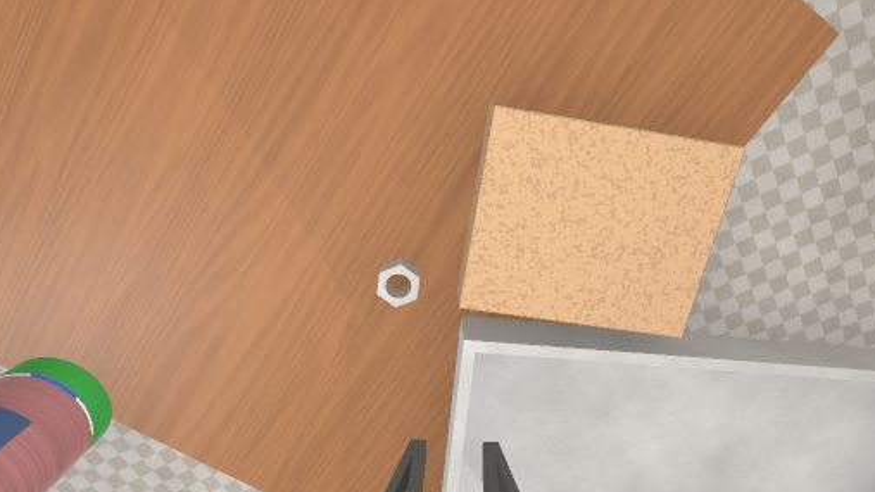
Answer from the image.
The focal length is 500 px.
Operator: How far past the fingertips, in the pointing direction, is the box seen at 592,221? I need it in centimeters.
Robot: 8.2 cm
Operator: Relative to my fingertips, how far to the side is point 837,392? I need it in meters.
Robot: 0.208 m right
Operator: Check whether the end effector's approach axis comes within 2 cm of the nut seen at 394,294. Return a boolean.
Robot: false
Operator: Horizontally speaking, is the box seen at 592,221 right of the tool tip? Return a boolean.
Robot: true
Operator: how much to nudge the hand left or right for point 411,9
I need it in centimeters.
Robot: 2.0 cm left
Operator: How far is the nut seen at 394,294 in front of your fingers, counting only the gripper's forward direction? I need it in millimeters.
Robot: 97 mm
